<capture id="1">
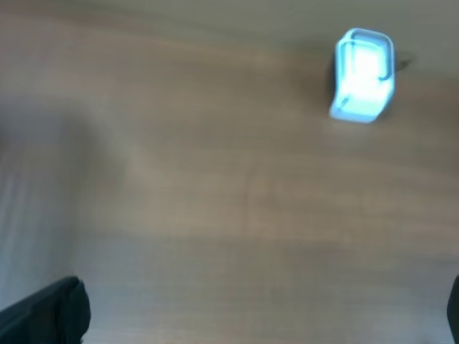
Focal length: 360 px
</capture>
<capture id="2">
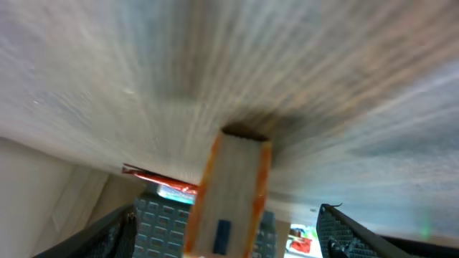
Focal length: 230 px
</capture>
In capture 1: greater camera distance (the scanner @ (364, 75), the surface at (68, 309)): scanner @ (364, 75)
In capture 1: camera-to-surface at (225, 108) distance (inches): 22.7
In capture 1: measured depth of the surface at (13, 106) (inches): 20.7
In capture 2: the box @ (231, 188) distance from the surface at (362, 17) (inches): 2.7
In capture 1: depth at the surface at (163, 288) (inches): 16.1
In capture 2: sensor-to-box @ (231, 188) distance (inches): 3.5
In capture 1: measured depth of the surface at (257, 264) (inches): 17.2
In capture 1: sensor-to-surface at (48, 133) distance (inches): 20.0
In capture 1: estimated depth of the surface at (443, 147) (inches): 23.5
